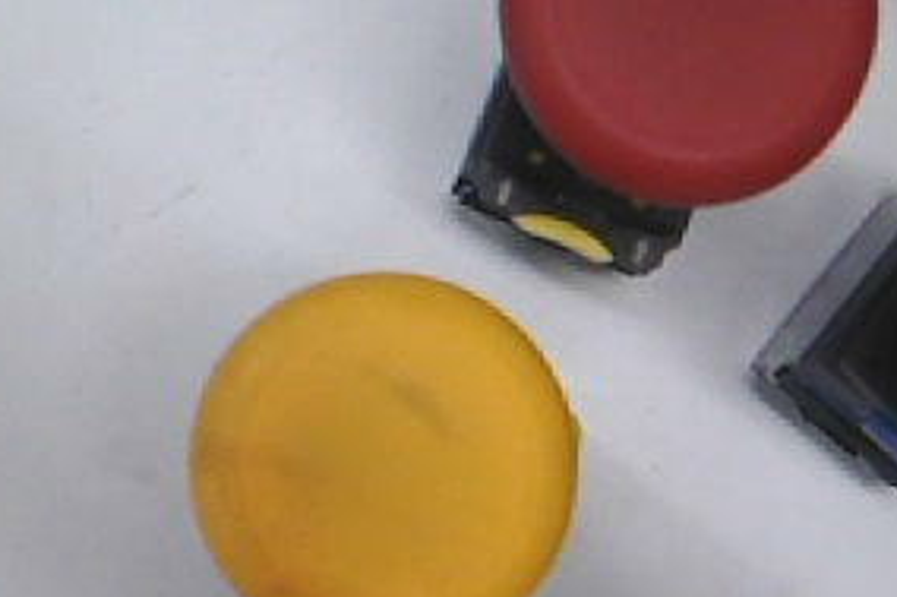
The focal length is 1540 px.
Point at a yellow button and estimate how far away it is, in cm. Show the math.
Location: (383, 443)
Endpoints: (191, 465), (576, 465)
Span in pixels = 576 - 191 = 385 px
Physical span ≈ 3.8 cm
Distance from the camera = focal length × physical span / span in pixels = 1540 × 3.8 / 385 = 15.2 cm
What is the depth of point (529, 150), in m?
0.19
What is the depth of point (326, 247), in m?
0.22
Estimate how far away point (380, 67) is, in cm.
22.2
